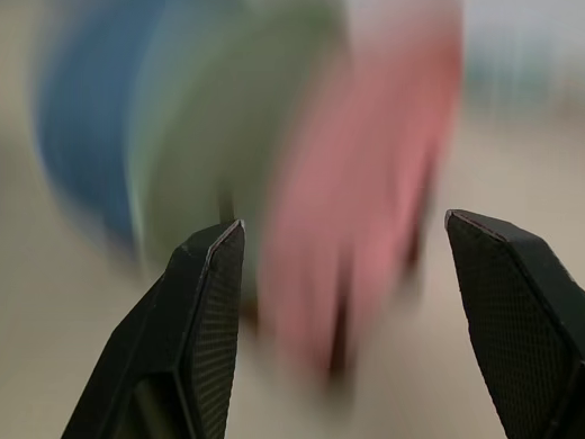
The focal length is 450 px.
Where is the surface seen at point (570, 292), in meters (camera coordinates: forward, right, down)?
(0.064, 0.041, 0.011)

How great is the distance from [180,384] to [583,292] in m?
0.060

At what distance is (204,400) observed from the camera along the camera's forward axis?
6.7 cm

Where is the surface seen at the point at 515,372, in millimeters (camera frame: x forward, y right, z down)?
(71, 36, 24)

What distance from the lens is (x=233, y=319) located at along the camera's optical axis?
8.5 centimetres

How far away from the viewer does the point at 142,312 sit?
0.067 metres

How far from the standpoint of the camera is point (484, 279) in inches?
3.22

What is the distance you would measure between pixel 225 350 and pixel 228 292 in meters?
0.010

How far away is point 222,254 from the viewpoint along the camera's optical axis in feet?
0.262

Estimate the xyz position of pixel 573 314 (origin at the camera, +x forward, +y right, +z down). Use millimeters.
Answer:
(61, 39, 13)

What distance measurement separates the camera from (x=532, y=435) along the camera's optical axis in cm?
6.6

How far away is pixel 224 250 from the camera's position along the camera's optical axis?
3.22 inches

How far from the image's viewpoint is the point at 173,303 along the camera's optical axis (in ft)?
0.219

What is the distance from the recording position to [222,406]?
0.249 ft

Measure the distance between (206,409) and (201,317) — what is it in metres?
0.014
